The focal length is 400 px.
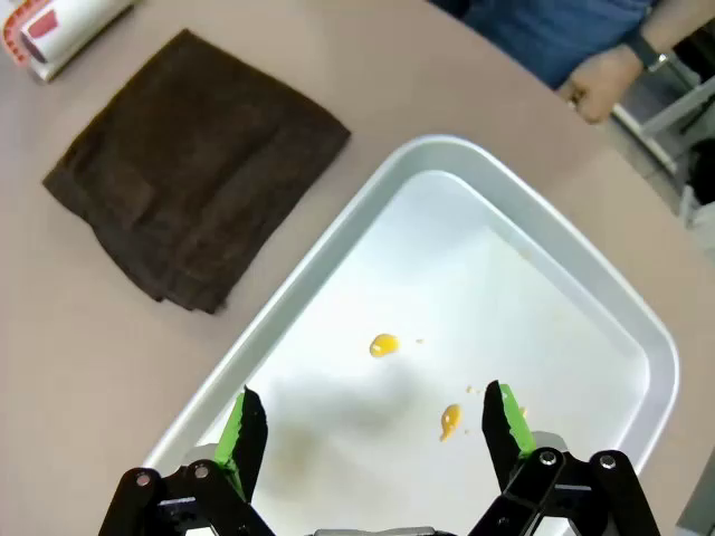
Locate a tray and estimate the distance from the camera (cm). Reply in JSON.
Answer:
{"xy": [559, 218], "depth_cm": 26.3}

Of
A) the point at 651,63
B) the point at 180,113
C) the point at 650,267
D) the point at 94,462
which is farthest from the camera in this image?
the point at 651,63

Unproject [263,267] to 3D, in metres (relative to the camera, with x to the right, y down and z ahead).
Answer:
(-0.059, -0.005, 0.252)

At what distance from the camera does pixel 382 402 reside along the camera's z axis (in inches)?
9.70

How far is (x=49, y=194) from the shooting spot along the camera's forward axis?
9.40 inches

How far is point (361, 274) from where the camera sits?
0.258m

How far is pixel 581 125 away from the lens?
31.0 cm

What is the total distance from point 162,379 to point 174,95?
19.9 cm

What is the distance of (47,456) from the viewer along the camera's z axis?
0.208m

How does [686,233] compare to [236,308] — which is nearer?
[236,308]

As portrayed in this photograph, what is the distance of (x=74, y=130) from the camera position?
249mm

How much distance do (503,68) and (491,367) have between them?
249 mm

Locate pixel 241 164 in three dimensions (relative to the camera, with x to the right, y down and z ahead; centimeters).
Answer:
(-7.6, -7.3, 25.5)

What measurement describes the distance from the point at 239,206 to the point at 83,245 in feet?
0.386

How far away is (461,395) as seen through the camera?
0.833 feet

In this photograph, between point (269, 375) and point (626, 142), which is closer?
point (269, 375)

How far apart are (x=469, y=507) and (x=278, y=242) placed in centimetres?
22.1

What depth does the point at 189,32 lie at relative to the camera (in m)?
0.272
